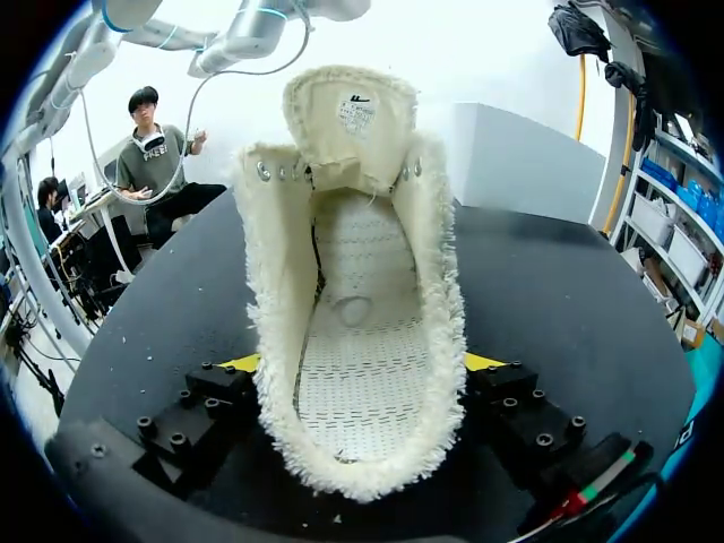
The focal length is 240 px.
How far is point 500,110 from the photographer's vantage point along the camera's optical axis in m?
0.206

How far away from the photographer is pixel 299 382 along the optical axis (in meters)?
0.096

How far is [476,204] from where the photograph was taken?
290 mm

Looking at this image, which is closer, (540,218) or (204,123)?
(540,218)

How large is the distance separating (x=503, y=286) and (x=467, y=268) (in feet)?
0.114

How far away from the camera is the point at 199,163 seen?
1275 millimetres

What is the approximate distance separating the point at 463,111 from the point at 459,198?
0.125m

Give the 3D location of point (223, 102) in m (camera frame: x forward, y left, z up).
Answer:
(1.059, 0.916, 1.082)

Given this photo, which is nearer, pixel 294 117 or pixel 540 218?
pixel 294 117

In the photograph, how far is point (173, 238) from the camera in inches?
8.92

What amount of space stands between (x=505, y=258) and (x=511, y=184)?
0.476ft

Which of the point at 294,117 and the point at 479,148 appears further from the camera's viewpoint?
the point at 479,148

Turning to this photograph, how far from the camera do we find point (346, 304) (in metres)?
0.137

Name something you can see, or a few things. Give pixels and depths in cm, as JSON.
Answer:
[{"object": "shoe", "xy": [356, 284], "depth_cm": 14.9}]

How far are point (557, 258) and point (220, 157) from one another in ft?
5.878

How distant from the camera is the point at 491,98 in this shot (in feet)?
3.347

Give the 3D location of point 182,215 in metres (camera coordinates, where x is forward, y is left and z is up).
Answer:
(1.124, 1.114, 0.328)

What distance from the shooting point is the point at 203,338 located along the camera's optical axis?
121mm
